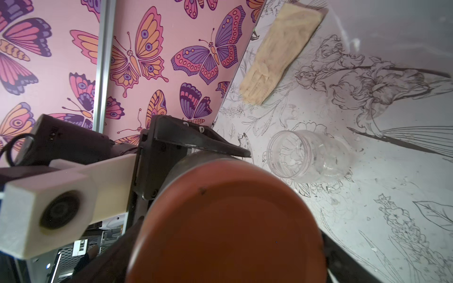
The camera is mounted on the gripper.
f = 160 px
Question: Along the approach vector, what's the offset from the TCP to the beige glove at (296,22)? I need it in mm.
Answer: 382

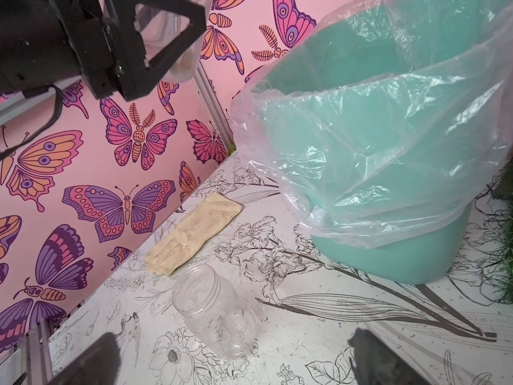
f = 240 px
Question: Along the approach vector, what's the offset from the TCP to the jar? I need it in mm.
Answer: 143

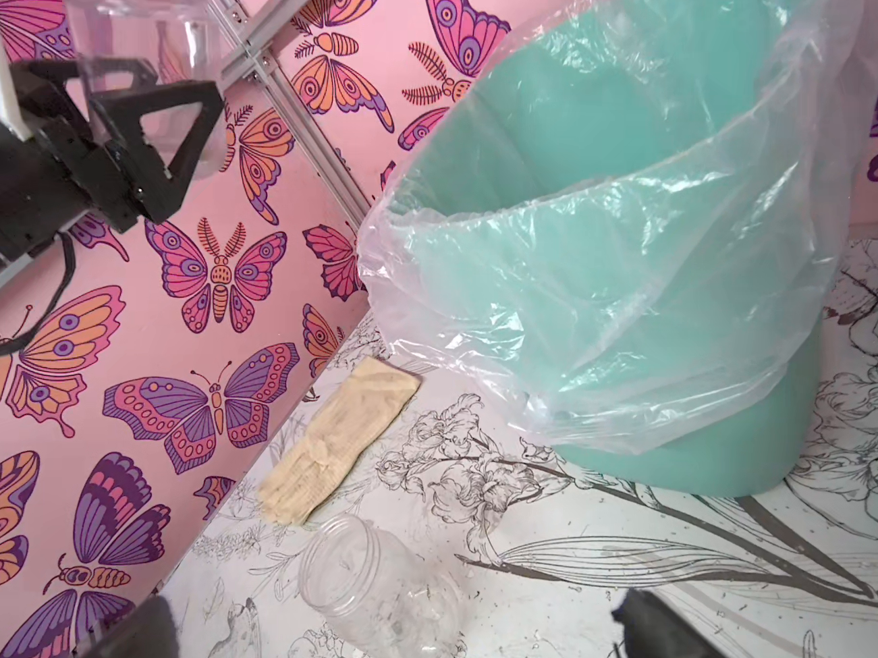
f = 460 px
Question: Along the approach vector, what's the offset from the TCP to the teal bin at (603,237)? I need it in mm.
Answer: 116

